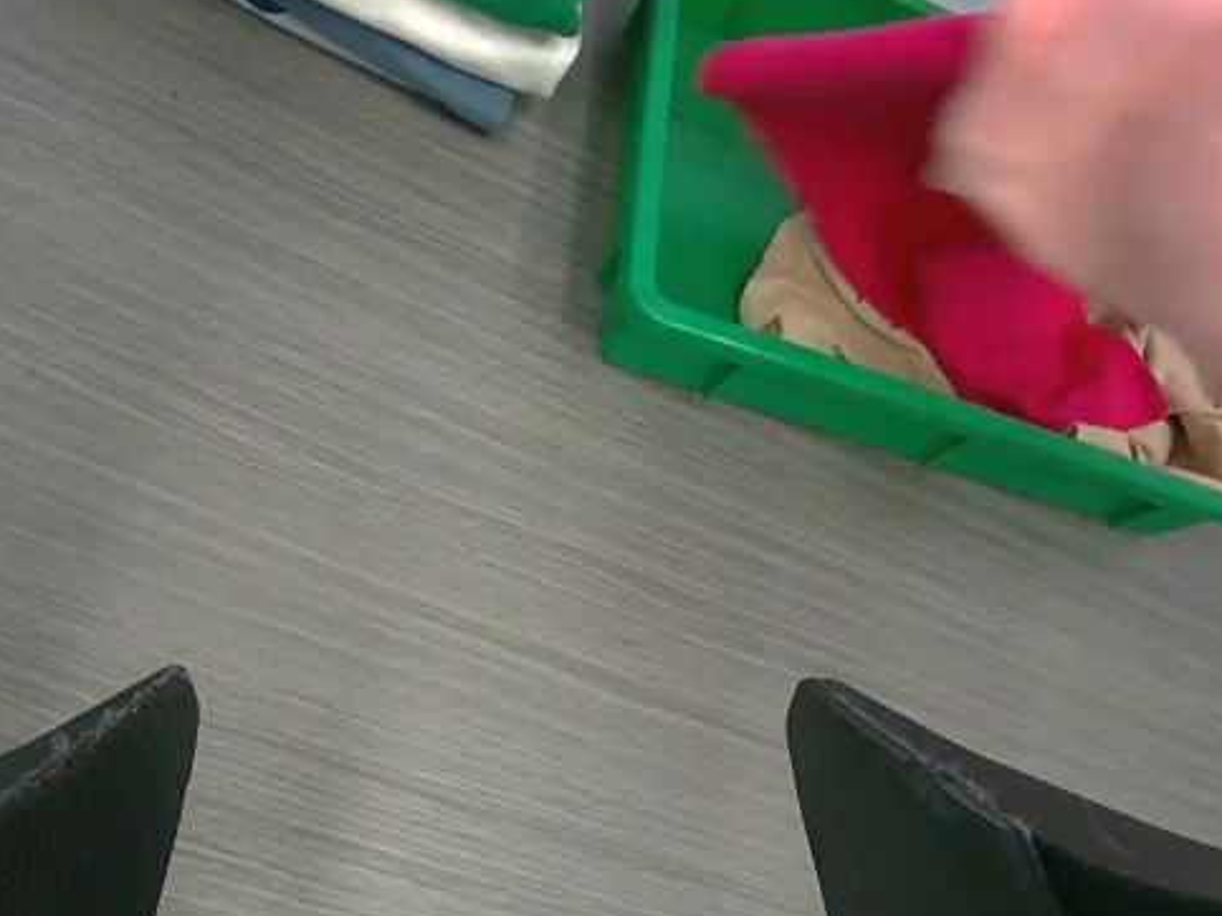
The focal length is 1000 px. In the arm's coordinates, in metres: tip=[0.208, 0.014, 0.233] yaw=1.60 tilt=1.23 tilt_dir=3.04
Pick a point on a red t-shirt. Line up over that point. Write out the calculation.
Red t-shirt: at (927, 213)
Going straight down, the gripper lands at: (296, 818)
Gap right in the image: about 0.227 m
Gap up in the image: about 0.239 m
Image right, in the arm's axes = (cos(yaw), sin(yaw)) = (cos(1.60), sin(1.60)) = (-0.029, 1.000)
Image up, in the arm's axes = (-sin(yaw), cos(yaw)) = (-1.000, -0.029)
Move = gap right * image right + gap up * image up = 0.227 * (-0.029, 1.000) + 0.239 * (-1.000, -0.029) = (-0.246, 0.220) m
New position = tip + move = (0.208, 0.014) + (-0.246, 0.220) = (-0.038, 0.234) m
Distance to move = sqrt((-0.246)^2 + 0.220^2) = 0.330 m
Lined up already (within 0.02 m)? 0.330 >= 0.02, so no
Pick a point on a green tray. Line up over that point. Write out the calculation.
Green tray: at (826, 390)
Going straight down, the gripper lands at: (296, 818)
Gap right in the image: about 0.201 m
Gap up in the image: about 0.175 m
Image right, in the arm's axes = (cos(yaw), sin(yaw)) = (cos(1.60), sin(1.60)) = (-0.029, 1.000)
Image up, in the arm's axes = (-sin(yaw), cos(yaw)) = (-1.000, -0.029)
Move = gap right * image right + gap up * image up = 0.201 * (-0.029, 1.000) + 0.175 * (-1.000, -0.029) = (-0.181, 0.196) m
New position = tip + move = (0.208, 0.014) + (-0.181, 0.196) = (0.027, 0.210) m
Distance to move = sqrt((-0.181)^2 + 0.196^2) = 0.267 m
Lined up already (within 0.02 m)? 0.267 >= 0.02, so no
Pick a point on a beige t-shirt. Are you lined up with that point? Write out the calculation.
Beige t-shirt: at (826, 302)
Going straight down, the gripper lands at: (296, 818)
Gap right in the image: about 0.238 m
Gap up in the image: about 0.251 m
Image right, in the arm's axes = (cos(yaw), sin(yaw)) = (cos(1.60), sin(1.60)) = (-0.029, 1.000)
Image up, in the arm's axes = (-sin(yaw), cos(yaw)) = (-1.000, -0.029)
Move = gap right * image right + gap up * image up = 0.238 * (-0.029, 1.000) + 0.251 * (-1.000, -0.029) = (-0.258, 0.231) m
New position = tip + move = (0.208, 0.014) + (-0.258, 0.231) = (-0.050, 0.245) m
Distance to move = sqrt((-0.258)^2 + 0.231^2) = 0.346 m
Lined up (within 0.02 m)? 0.346 >= 0.02, so no
